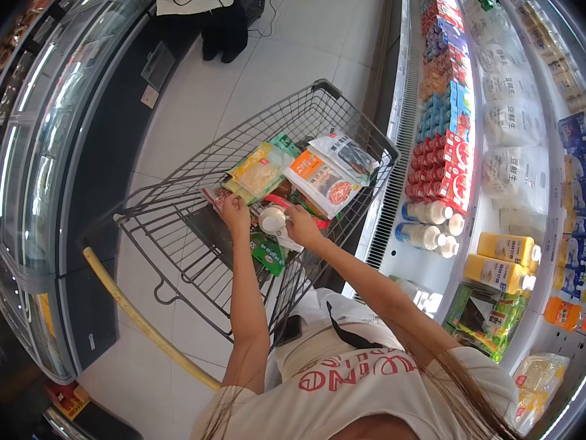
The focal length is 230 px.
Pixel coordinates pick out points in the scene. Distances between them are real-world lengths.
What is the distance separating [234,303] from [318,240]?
22.4cm

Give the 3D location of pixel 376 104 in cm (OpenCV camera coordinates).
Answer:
(49.5, -68.8, 114.6)

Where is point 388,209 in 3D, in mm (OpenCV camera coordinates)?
(403, -44, 889)

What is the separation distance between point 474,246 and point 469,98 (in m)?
0.617

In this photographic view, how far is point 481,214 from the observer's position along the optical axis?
55.5 cm

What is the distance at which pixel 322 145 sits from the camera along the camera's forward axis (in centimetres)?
75.1

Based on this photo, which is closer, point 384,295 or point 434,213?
point 384,295

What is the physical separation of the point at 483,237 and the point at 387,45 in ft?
4.488

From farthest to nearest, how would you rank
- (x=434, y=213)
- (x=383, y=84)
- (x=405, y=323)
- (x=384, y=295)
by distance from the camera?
(x=383, y=84), (x=434, y=213), (x=384, y=295), (x=405, y=323)

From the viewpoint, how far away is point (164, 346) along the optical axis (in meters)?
0.365

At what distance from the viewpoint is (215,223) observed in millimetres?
684

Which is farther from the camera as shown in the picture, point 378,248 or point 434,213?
point 378,248

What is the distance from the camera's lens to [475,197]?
0.561 m

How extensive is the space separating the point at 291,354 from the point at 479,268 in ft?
1.895

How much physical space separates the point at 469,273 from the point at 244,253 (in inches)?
25.74

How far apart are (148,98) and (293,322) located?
1.514 metres

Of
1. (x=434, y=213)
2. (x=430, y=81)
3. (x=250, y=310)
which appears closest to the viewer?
(x=250, y=310)

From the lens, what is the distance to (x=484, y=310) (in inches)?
16.79

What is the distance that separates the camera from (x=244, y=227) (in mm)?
509

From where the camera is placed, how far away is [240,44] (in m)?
1.195

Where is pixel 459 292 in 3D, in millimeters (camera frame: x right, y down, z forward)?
(523, 226, 538)

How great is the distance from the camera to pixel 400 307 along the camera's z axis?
337 millimetres

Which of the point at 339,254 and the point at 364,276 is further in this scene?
the point at 339,254
